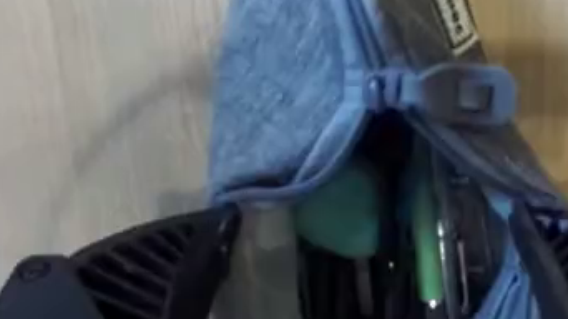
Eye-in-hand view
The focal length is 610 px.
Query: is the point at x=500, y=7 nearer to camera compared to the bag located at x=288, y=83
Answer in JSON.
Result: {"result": false}
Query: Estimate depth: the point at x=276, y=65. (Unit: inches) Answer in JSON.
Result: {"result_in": 8.7}
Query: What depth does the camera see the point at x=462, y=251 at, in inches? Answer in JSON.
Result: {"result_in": 8.4}
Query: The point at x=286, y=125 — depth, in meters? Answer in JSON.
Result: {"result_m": 0.214}
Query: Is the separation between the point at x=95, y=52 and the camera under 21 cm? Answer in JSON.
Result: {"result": false}
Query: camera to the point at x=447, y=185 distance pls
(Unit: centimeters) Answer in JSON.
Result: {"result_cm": 21.2}
